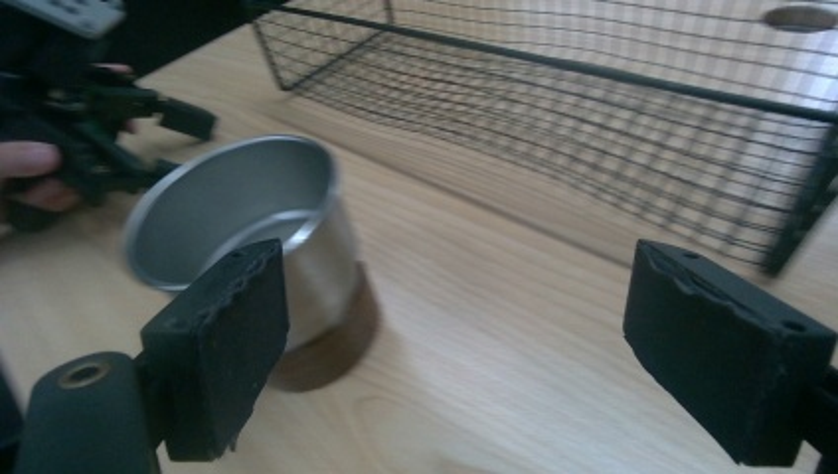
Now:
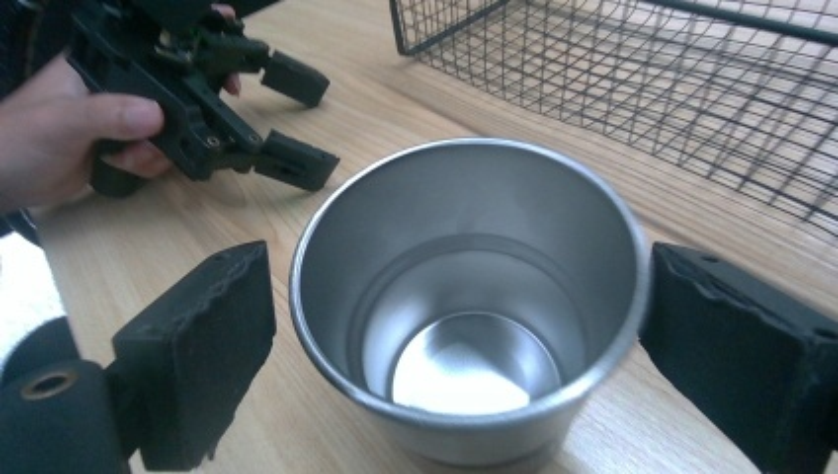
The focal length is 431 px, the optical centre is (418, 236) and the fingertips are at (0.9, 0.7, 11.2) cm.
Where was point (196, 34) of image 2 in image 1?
[86, 88]
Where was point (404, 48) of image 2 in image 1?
[282, 85]
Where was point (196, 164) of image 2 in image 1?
[94, 192]
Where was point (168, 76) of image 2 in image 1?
[64, 122]
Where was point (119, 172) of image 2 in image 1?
[30, 208]
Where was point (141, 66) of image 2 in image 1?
[38, 116]
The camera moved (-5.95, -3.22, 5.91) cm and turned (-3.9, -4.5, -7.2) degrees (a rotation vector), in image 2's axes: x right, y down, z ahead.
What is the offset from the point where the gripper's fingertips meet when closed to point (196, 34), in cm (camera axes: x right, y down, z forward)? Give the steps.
Same point in image 1: (86, 88)
Lens distortion: small
Without the rotation = (86, 88) rotated by (3.9, 4.5, 7.2) degrees = (150, 26)
Shift in x = 150 - 196 = -46 px
Pixels from centre = 150 - 418 = -268 px
Depth = (focal length * move right - pixels from centre * move ahead) / shift = (431 * (-5.95) - (-268) * 5.91) / (-46) = (-2564.45 - (-1583.88)) / (-46) = -980.57 / (-46) = 21.3 cm
Right of the camera ~ -11.1 cm
Down from the camera ~ -10.1 cm
Offset = (right, down, depth) - fingertips = (-11.1, -10.1, 21.3) - (0.9, 0.7, 11.2) = (-12.0, -10.8, 10.1) cm
Would closing now pinch that exact spot? no
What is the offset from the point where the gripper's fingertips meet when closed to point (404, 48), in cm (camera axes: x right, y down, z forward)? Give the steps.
Same point in image 1: (282, 85)
Lens distortion: small
Without the rotation = (282, 85) rotated by (3.9, 4.5, 7.2) degrees = (337, 41)
Shift in x = 337 - 404 = -67 px
Pixels from centre = 337 - 418 = -81 px
Depth = (focal length * move right - pixels from centre * move ahead) / shift = (431 * (-5.95) - (-81) * 5.91) / (-67) = (-2564.45 - (-478.71)) / (-67) = -2085.74 / (-67) = 31.1 cm
Right of the camera = (x - centre x) * depth / focal length = (404 - 418) * 31.1 / 431 = -1.0 cm
Down from the camera = (y - centre y) * depth / focal length = (48 - 236) * 31.1 / 431 = -13.6 cm
Offset = (right, down, depth) - fingertips = (-1.0, -13.6, 31.1) - (0.9, 0.7, 11.2) = (-1.9, -14.3, 19.9) cm
Would closing now pinch that exact spot? no
